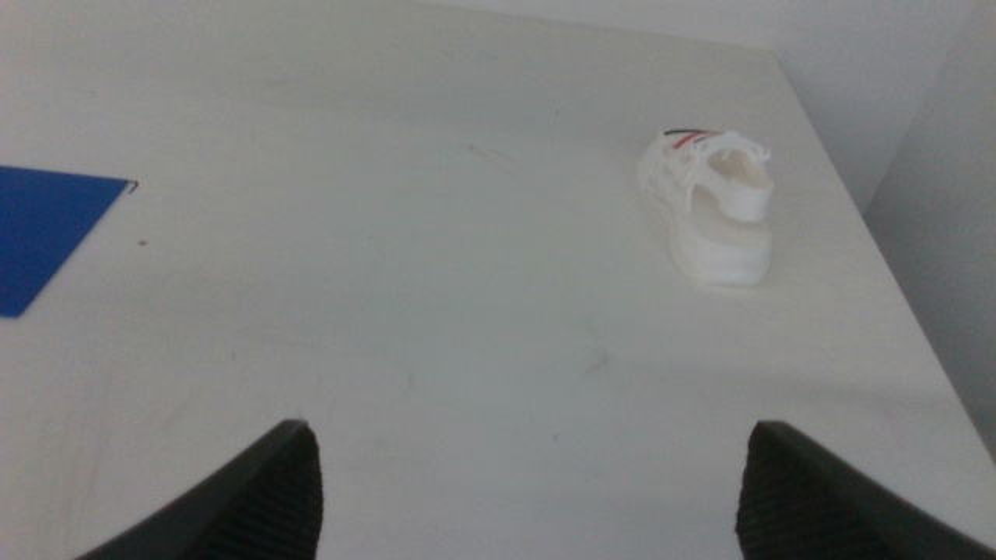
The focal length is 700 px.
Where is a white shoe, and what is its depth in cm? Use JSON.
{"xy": [713, 215], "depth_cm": 37.1}
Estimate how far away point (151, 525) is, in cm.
8.0
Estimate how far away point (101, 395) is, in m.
0.271
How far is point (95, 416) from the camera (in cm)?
26.4
